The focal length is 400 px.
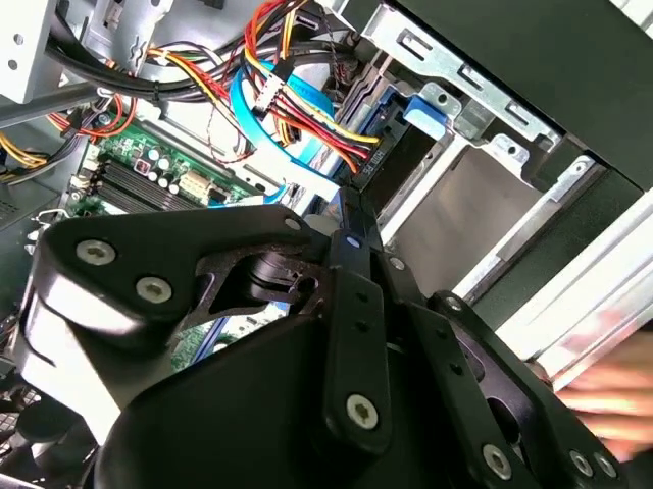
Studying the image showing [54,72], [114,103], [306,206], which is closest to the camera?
[306,206]

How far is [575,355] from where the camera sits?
38.1 centimetres

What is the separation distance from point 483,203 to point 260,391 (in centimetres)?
20.6

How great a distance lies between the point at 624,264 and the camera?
36.2 cm

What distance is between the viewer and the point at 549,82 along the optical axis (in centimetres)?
13.6

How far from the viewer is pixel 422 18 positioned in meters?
0.13

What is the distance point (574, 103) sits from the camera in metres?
0.14

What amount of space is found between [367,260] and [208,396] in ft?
0.22

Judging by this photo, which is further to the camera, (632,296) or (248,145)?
(632,296)

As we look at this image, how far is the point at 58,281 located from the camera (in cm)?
6.5

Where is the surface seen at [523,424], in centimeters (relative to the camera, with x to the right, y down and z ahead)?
(4.6, 4.2, 9.2)

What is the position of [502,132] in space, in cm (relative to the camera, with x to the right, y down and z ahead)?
(7.0, -4.3, 15.8)

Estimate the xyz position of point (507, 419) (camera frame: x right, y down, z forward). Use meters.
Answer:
(0.044, 0.043, 0.096)

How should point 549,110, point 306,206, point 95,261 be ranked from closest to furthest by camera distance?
point 95,261
point 549,110
point 306,206

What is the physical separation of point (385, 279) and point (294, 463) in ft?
0.21

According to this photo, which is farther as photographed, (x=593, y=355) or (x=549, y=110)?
(x=593, y=355)

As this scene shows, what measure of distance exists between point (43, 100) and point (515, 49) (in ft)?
0.79

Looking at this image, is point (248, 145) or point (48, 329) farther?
point (248, 145)

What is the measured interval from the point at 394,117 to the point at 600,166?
80 mm

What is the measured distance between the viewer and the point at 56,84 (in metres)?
0.23

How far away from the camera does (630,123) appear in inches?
5.55

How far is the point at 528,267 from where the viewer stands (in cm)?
16.8

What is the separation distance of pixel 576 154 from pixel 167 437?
16.2cm
